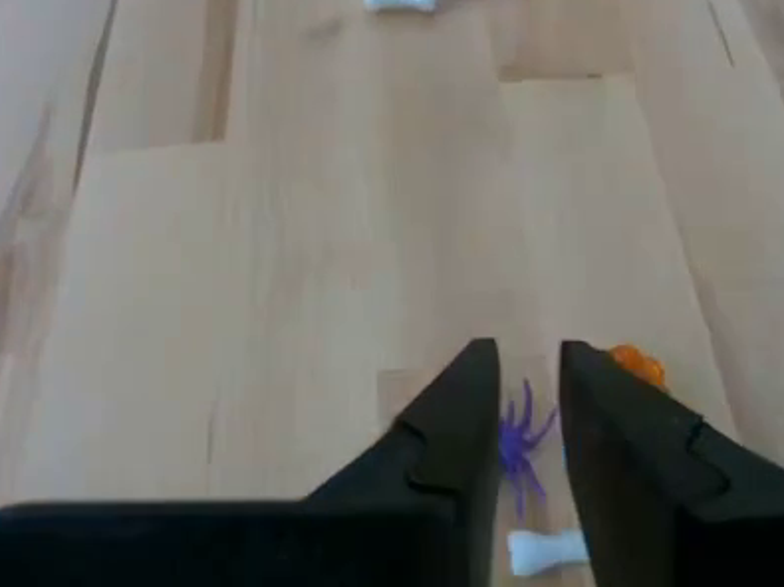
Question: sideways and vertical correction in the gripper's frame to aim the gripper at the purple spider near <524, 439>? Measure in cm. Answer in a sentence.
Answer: The in-plane displacement from the gripper axis to the purple spider near <524, 439> amounts to 0.3 cm right and 4.0 cm down.

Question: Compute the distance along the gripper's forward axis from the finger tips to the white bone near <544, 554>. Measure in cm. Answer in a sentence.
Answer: Depth-wise, along the approach, the white bone near <544, 554> lies in front of the fingers by 1.6 cm.

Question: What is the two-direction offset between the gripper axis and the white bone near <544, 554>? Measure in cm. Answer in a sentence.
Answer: The in-plane displacement from the gripper axis to the white bone near <544, 554> amounts to 0.6 cm right and 5.7 cm down.

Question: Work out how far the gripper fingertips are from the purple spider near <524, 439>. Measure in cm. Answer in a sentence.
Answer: The purple spider near <524, 439> is located 5.3 cm from the end effector's fingertips.

